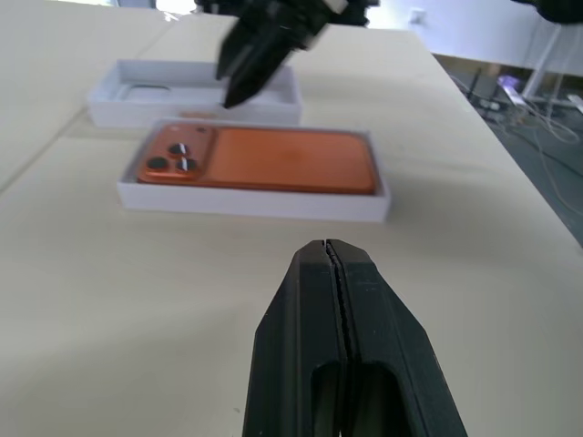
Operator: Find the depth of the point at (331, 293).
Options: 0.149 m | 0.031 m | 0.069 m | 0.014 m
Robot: 0.069 m
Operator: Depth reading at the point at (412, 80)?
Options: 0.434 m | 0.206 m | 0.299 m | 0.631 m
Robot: 0.434 m
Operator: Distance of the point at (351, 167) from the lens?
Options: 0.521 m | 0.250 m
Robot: 0.250 m
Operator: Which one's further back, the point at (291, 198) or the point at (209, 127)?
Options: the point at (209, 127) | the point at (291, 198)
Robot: the point at (209, 127)
